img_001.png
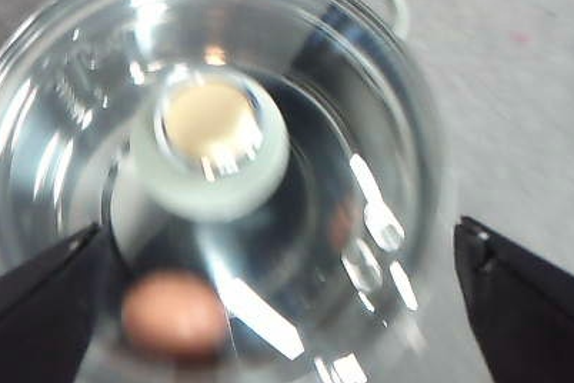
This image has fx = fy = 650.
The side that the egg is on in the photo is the left.
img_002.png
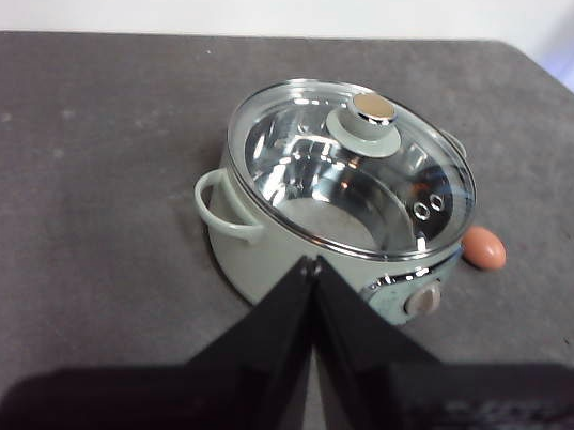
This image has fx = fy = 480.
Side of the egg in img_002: right.
